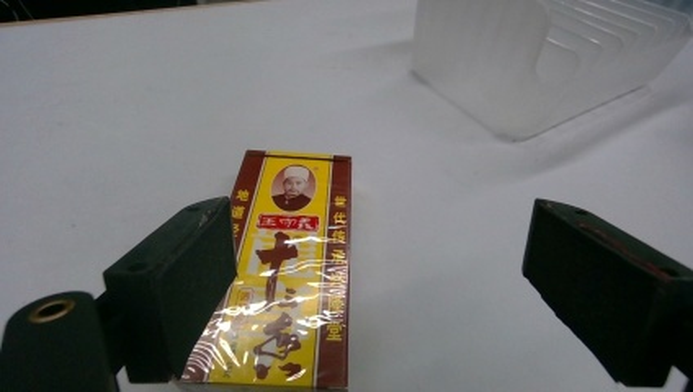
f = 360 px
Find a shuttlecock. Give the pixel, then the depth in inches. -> I can't see the shuttlecock here.
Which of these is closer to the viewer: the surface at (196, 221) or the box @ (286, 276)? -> The surface at (196, 221) is nearer the lens.
